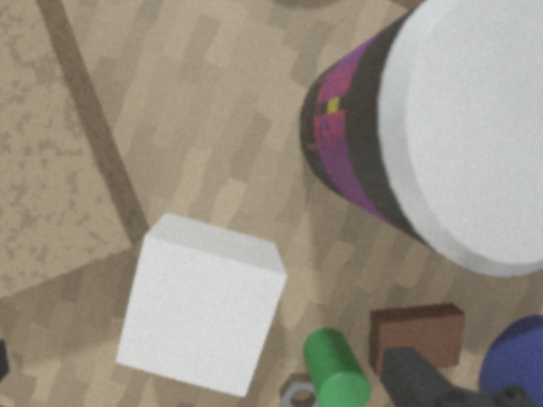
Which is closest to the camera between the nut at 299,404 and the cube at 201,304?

cube

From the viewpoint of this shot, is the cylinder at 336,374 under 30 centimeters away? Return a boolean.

True

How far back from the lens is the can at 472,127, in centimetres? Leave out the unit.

9

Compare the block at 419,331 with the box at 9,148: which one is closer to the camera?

box

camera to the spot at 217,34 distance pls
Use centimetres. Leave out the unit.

20

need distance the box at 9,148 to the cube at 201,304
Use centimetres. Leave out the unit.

9

